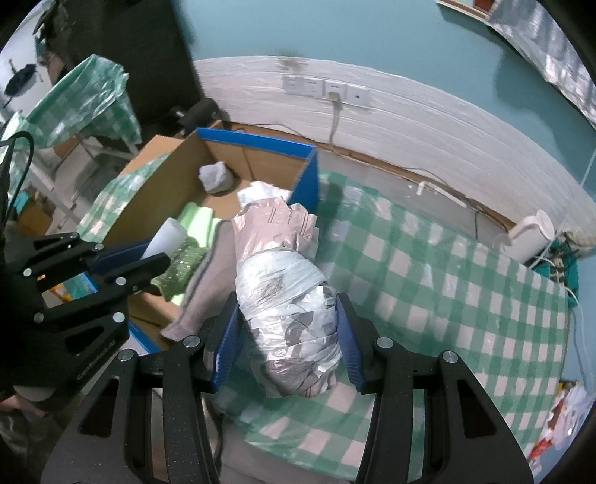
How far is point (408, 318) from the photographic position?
27.3 cm

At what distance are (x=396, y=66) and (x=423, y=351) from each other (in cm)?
74.3

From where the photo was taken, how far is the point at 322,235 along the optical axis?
1.081ft

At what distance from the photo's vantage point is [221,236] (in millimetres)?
329

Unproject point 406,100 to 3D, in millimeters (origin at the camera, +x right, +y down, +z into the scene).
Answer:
(388, -460, 577)

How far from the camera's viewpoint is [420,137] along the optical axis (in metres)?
0.661

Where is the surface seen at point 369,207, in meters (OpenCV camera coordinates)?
(0.126, -0.053, 0.338)

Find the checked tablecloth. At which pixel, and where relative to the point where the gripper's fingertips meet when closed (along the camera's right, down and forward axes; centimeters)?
(428,279), offset (20.6, 2.0, 16.3)

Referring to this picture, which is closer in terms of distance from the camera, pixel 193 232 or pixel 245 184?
pixel 193 232

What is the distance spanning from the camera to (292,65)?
0.662 metres

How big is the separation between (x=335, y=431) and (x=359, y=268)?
222 millimetres

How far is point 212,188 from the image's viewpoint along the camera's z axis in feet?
1.246

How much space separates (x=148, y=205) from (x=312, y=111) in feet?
2.474

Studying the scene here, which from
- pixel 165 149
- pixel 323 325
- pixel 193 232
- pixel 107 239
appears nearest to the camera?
pixel 323 325

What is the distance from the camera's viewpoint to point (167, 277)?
0.286m

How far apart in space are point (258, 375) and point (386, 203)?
31.5 centimetres

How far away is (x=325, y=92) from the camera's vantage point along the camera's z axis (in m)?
0.708

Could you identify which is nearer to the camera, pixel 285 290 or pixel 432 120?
pixel 285 290

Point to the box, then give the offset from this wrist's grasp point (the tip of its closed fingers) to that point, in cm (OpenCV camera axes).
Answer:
(261,149), offset (-4.1, -17.4, 19.5)
